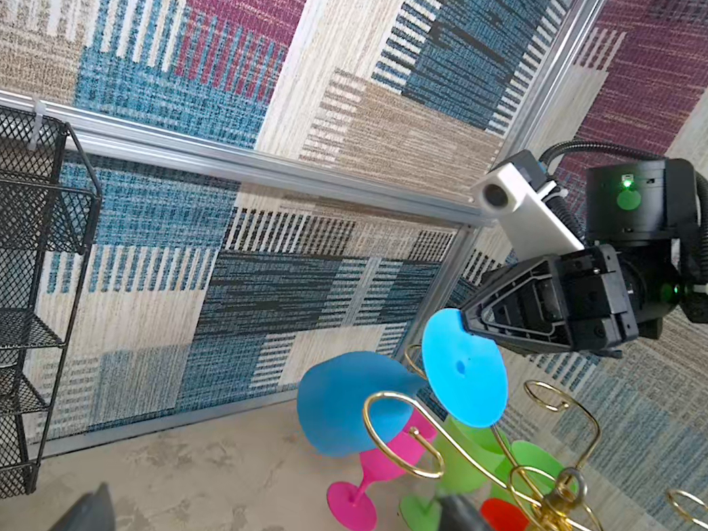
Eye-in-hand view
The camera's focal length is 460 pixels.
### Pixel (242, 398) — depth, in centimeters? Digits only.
77.4

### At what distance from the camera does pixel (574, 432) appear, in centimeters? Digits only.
88.1

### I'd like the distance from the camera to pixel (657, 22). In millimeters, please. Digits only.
812

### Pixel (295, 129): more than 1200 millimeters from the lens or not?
nope

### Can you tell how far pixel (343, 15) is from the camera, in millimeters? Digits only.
534

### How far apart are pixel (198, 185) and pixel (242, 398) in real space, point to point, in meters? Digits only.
0.399

